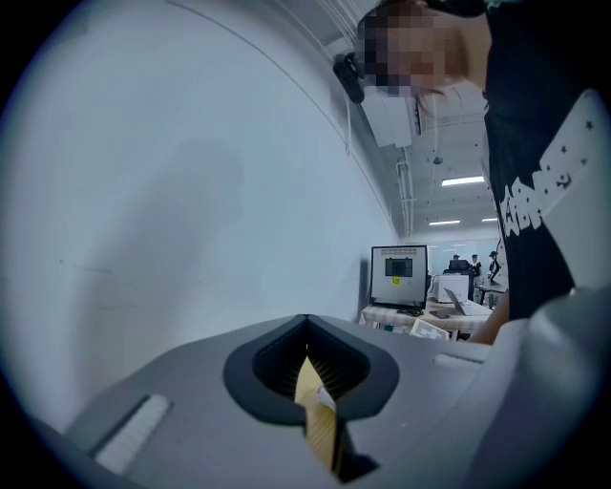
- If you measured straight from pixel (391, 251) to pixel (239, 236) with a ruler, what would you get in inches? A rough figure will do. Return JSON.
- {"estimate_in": 41}
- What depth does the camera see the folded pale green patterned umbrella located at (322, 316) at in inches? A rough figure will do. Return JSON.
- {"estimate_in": null}
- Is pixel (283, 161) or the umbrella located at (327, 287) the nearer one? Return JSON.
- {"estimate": null}
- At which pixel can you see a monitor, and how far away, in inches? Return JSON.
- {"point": [399, 274], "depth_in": 37}
